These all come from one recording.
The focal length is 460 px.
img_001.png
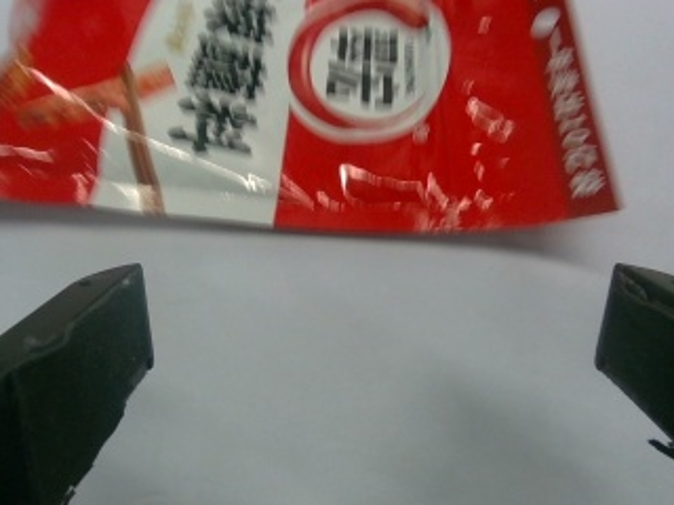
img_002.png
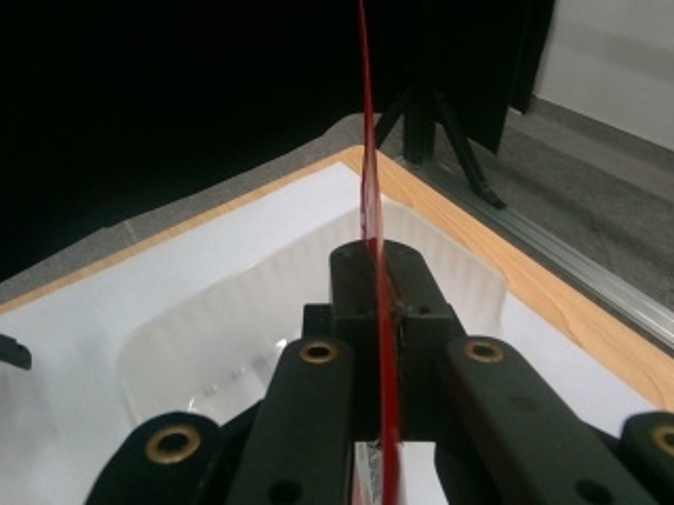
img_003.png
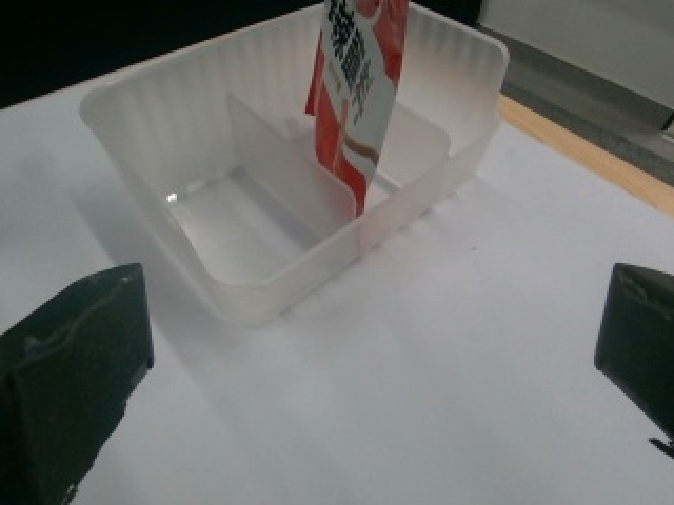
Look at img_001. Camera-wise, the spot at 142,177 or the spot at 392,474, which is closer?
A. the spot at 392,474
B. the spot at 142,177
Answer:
A
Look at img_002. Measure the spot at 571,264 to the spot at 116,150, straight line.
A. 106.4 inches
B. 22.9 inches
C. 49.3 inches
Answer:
C
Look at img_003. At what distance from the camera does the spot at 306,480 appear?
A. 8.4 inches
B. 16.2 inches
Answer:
A
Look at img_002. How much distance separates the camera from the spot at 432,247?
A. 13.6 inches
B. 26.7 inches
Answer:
A
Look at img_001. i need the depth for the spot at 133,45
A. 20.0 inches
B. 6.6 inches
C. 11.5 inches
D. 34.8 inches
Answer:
B
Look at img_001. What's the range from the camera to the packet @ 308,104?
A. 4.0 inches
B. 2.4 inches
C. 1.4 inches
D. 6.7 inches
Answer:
D
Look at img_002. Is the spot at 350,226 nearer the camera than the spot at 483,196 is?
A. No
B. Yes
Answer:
B
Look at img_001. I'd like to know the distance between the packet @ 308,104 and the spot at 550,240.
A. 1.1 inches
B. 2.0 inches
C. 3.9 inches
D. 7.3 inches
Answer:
C
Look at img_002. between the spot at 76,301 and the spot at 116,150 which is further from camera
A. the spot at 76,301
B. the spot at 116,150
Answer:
B
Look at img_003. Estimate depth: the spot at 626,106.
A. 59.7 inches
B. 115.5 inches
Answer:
A
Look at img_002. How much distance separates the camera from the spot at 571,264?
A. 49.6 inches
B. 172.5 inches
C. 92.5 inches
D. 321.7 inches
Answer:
A
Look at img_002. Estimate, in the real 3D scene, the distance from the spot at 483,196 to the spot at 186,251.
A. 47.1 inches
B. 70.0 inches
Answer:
A
